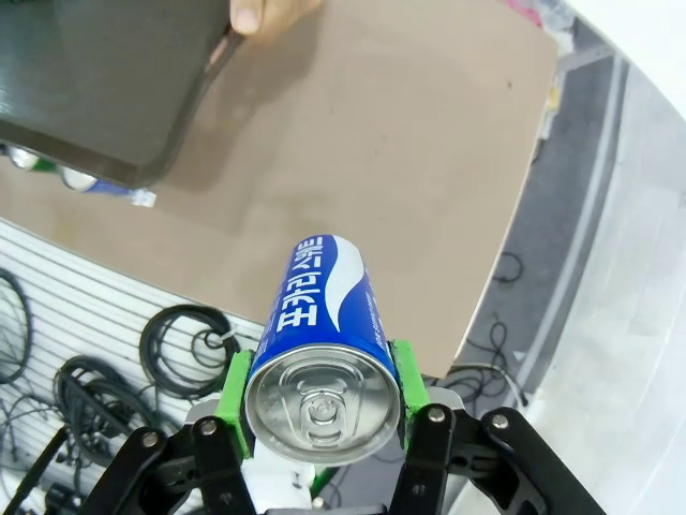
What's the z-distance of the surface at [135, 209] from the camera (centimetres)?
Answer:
That's 45.8 centimetres.
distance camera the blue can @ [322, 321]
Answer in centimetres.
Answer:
12.8 centimetres from the camera.
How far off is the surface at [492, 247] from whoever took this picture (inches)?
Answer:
The camera is 21.3 inches from the surface at [492, 247].
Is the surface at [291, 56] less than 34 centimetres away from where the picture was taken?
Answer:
no
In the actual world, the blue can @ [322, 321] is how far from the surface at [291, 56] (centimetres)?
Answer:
Just about 44.7 centimetres.
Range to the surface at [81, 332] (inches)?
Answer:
Close to 23.6 inches.
